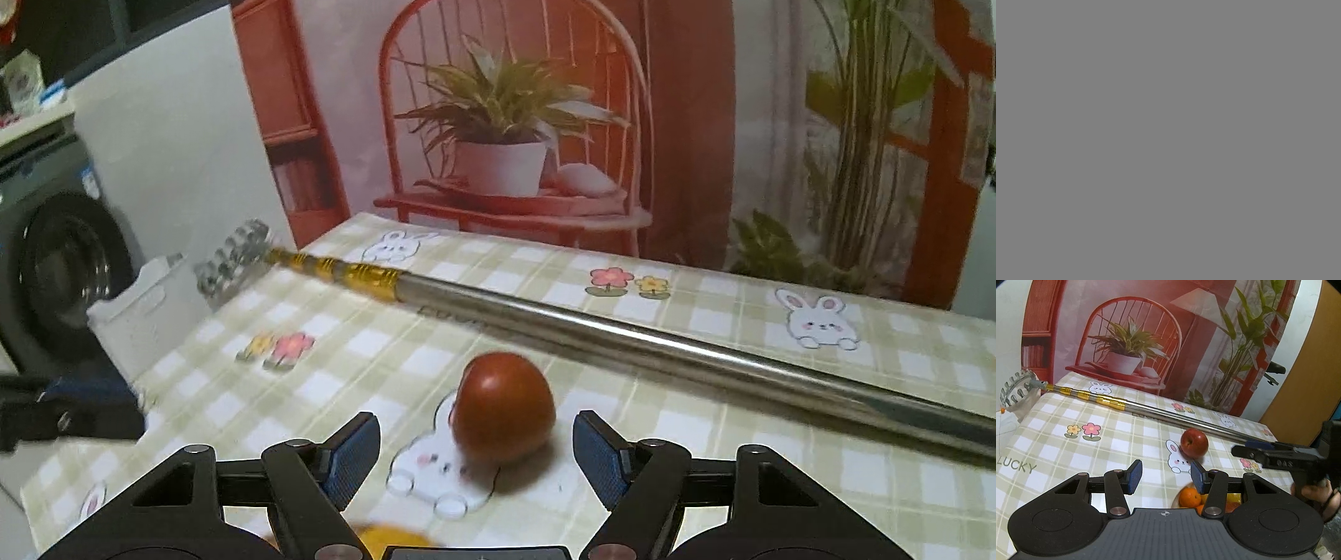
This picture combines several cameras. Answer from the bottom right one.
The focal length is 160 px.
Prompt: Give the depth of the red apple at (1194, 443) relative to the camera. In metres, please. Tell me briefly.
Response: It's 0.333 metres away.

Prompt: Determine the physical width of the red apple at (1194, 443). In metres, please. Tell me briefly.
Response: That'd be about 0.064 metres.

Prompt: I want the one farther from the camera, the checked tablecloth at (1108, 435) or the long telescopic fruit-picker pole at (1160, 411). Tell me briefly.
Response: The long telescopic fruit-picker pole is deeper.

